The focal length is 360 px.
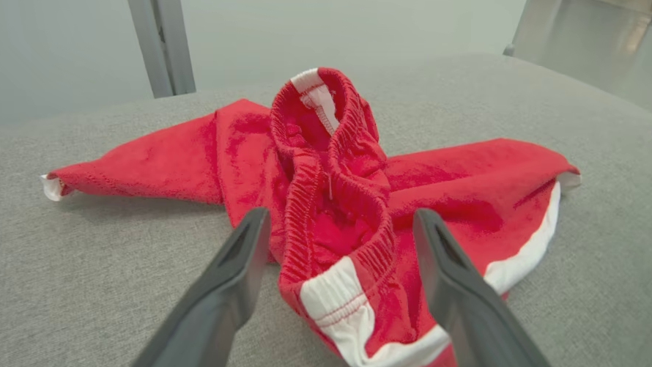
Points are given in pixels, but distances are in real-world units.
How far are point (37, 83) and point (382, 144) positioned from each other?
0.571m

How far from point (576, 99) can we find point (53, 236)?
1.837 ft

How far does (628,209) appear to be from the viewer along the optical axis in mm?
277

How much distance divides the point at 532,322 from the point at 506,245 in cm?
4.6

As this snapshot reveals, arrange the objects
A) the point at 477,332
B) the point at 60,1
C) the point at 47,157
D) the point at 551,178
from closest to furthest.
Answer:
the point at 477,332, the point at 551,178, the point at 47,157, the point at 60,1

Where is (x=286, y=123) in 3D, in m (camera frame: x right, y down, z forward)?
(-0.025, -0.039, 0.232)

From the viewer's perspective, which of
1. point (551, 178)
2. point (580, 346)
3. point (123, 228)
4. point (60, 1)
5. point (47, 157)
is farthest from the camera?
point (60, 1)

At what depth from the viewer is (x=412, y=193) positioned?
0.222 meters

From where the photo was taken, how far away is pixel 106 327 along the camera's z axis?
0.171 m

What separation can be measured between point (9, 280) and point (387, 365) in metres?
0.205

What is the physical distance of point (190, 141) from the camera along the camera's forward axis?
246mm

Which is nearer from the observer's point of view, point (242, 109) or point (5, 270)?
point (5, 270)

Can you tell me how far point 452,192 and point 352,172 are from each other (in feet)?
0.218

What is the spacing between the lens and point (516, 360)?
60 mm

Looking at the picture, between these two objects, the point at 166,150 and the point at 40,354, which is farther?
the point at 166,150

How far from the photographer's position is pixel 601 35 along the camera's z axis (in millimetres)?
2496

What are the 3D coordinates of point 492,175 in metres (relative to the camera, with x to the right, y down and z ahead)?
(0.112, -0.005, 0.238)

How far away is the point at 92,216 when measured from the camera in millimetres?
227

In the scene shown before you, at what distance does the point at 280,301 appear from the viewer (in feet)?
0.618

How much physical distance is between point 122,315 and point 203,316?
140 millimetres

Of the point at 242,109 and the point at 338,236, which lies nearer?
the point at 338,236

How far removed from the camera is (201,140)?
248 mm

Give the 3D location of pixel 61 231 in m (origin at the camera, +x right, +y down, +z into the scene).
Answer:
(-0.163, 0.029, 0.217)
